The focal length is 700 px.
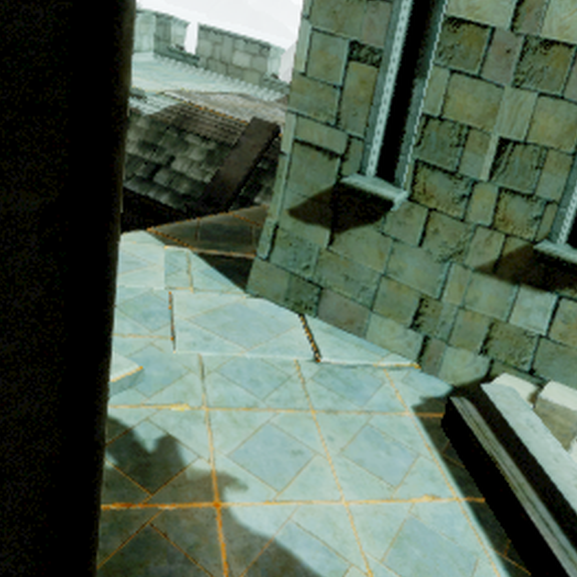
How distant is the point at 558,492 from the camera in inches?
146

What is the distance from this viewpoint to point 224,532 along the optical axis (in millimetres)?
3596

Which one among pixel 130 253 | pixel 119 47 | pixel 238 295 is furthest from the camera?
pixel 130 253

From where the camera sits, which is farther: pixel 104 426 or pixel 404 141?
pixel 404 141

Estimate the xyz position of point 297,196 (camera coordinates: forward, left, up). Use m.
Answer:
(5.96, -0.10, 0.77)

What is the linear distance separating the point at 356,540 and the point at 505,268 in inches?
93.9

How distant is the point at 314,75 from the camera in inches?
221

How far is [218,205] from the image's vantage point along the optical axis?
1408 centimetres

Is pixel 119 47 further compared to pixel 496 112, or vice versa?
pixel 496 112

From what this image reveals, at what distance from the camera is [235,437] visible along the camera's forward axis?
4358 mm

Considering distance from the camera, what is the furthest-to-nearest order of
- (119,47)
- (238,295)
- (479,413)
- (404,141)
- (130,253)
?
(130,253), (238,295), (404,141), (479,413), (119,47)

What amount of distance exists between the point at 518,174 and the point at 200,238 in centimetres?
398

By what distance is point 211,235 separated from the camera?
8.00 m

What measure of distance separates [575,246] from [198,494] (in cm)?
301

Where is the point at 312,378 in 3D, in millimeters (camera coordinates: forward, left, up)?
(5177, -199, -665)

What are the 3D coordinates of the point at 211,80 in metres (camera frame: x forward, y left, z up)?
(19.27, 1.89, 5.47)

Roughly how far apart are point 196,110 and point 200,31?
4.91m

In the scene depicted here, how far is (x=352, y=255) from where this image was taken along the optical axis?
5756 mm

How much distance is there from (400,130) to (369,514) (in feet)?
10.2

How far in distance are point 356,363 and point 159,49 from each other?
55.8ft

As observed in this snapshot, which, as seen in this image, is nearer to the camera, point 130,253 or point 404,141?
point 404,141

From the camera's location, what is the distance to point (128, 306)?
581 cm

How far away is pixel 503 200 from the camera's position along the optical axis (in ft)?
16.2
